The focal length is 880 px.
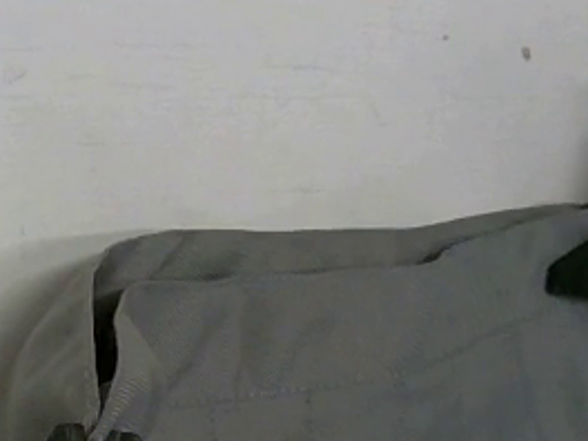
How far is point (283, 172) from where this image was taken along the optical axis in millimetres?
301

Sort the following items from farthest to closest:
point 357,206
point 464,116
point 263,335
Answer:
point 464,116, point 357,206, point 263,335

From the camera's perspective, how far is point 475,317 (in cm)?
36.1

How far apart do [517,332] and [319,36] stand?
0.501ft

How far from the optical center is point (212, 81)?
0.282 m

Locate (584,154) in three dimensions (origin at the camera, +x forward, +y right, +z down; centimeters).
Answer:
(43.9, 13.1, -2.8)

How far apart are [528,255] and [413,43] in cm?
10.4

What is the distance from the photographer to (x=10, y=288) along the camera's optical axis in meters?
0.226

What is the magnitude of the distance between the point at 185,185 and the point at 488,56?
6.67 inches

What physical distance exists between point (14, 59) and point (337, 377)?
149mm

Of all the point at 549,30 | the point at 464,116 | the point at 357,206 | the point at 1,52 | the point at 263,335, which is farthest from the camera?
the point at 549,30

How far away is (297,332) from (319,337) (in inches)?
0.41

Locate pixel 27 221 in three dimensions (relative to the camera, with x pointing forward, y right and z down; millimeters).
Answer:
(231, -72, 0)

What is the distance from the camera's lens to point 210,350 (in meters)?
0.265

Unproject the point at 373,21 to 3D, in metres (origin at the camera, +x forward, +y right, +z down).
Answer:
(0.337, 0.027, -0.070)

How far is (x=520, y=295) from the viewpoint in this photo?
1.262 feet

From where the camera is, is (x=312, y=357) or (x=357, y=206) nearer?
(x=312, y=357)

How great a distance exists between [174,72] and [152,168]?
0.031 meters

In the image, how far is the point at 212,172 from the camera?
0.917 ft

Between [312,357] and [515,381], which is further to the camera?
[515,381]

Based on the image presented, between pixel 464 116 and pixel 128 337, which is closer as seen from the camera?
pixel 128 337

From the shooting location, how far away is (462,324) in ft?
1.163

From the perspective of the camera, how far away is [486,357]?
366mm
